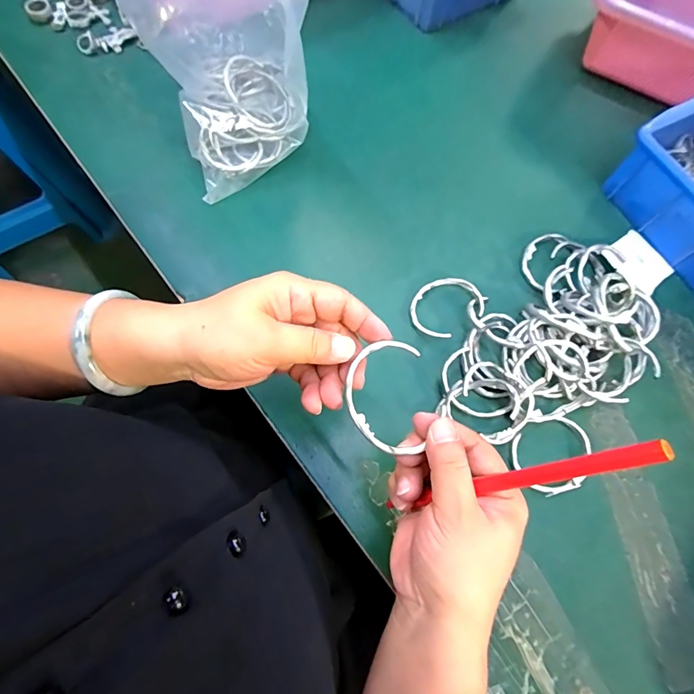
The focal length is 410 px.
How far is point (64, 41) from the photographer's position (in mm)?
451

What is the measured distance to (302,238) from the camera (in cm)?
39.3

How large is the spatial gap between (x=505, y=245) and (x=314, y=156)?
21.2 centimetres

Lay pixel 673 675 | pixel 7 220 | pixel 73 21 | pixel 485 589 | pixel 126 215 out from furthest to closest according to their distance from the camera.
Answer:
pixel 7 220
pixel 73 21
pixel 126 215
pixel 673 675
pixel 485 589

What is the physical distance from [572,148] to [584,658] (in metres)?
0.494

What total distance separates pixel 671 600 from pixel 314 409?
31.1 cm

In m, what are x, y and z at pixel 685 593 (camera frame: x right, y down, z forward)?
(0.257, 0.187, 0.310)

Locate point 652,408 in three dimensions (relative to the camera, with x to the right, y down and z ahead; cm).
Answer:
(26.7, 5.4, 35.6)

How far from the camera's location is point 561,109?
490 mm

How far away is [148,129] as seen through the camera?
0.420 m

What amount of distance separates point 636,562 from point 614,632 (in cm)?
5.4

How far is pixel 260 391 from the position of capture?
1.093 ft

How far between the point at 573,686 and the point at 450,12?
68.6cm

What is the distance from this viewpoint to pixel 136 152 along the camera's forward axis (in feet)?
1.335

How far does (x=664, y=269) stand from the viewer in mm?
411

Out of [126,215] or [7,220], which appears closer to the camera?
[126,215]

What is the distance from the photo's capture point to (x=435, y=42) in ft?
1.671

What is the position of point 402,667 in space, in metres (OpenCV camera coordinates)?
(0.030, 0.174, 0.222)

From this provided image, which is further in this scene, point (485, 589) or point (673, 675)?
point (673, 675)

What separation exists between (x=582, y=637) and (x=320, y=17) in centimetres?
66.2

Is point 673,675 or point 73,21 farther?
point 73,21

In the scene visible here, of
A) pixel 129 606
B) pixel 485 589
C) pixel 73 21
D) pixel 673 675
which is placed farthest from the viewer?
pixel 73 21

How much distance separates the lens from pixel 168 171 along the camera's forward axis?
406mm
